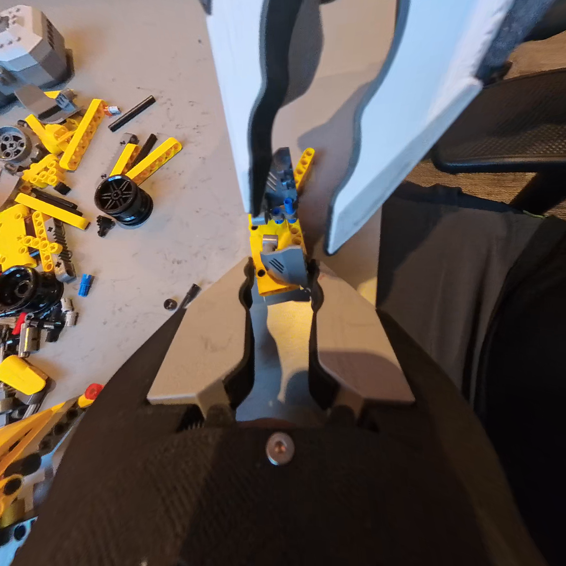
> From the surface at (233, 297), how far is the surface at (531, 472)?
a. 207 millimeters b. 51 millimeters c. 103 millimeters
a. 207 millimeters
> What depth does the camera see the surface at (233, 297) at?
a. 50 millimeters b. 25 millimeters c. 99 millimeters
c. 99 millimeters
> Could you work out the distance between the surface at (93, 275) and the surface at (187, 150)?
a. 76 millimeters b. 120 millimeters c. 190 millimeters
b. 120 millimeters
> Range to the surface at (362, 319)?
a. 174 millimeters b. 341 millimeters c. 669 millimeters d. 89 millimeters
d. 89 millimeters
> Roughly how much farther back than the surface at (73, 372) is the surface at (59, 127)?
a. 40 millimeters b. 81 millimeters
a. 40 millimeters
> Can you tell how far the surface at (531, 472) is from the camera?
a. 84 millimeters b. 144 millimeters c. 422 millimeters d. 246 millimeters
b. 144 millimeters
